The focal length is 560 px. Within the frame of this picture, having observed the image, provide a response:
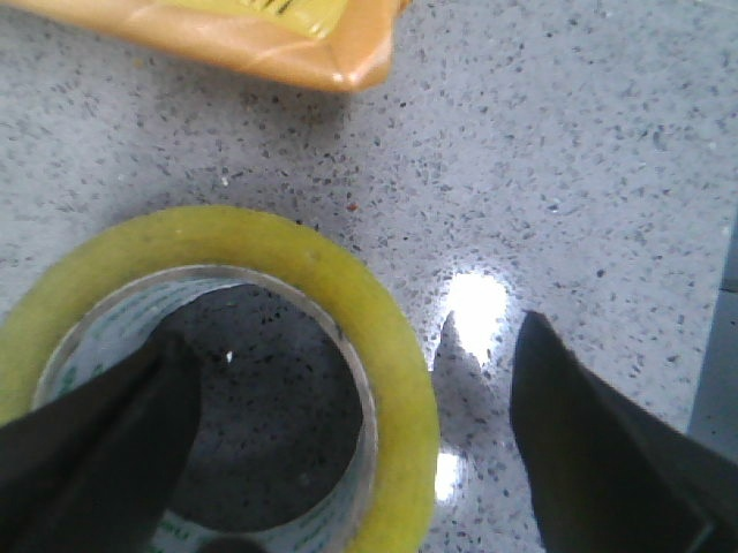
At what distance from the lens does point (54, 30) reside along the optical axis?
0.641ft

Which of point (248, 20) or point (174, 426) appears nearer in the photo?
point (174, 426)

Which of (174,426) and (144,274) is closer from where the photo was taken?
(174,426)

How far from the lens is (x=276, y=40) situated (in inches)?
4.89

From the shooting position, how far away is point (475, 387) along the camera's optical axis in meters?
0.18

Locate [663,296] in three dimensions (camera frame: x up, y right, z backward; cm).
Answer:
(-1.5, 9.5, -18.5)

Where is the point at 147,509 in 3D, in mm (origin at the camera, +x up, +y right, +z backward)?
(-41, -35, -90)

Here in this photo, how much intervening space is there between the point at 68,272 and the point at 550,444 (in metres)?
0.12

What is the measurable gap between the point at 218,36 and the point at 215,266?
5.3 centimetres

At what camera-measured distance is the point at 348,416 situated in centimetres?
18.1

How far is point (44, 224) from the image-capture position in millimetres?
187

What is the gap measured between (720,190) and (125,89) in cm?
20.2

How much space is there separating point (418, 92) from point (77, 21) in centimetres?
10.5

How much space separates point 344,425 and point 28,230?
0.12 metres

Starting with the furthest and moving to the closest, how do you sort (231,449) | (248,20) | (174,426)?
(231,449) → (248,20) → (174,426)

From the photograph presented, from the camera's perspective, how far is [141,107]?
0.19 m

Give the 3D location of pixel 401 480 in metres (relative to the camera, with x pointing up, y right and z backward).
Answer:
(-0.053, 0.007, -0.131)

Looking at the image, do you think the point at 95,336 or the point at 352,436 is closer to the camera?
the point at 95,336

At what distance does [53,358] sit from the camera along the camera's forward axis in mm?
136

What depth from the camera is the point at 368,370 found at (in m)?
0.13

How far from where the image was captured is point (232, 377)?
18.2 cm

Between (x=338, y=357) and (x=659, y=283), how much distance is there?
0.11 metres

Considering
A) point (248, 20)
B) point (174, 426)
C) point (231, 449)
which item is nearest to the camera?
point (174, 426)
